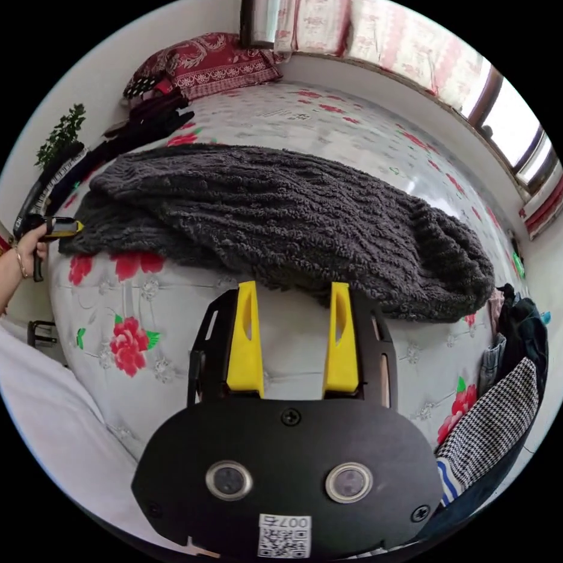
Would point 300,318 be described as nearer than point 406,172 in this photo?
Yes

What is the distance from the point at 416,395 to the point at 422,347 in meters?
0.085

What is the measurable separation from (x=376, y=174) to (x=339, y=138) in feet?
0.816

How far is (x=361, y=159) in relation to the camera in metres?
0.451

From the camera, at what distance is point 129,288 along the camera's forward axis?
0.761 feet

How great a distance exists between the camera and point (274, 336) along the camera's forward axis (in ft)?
0.760

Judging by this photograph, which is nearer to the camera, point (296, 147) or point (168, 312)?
point (168, 312)

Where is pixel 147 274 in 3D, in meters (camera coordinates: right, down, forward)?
(-0.233, -0.014, 0.242)

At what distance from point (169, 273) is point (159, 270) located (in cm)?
2.4

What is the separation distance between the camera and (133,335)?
209 millimetres

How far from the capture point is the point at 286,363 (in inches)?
8.68

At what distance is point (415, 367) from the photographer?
20.5 centimetres

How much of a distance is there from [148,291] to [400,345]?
419mm

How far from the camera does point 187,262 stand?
10.04 inches

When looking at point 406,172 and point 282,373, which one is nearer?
point 282,373

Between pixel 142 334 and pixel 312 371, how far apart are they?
0.274 meters

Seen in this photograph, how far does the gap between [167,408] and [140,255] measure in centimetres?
26.9

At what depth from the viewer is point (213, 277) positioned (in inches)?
9.89

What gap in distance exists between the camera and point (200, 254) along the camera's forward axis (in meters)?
0.235

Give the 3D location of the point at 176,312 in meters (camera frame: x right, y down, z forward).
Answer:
(-0.161, 0.047, 0.229)

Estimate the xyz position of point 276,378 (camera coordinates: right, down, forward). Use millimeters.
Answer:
(-6, 133, 211)
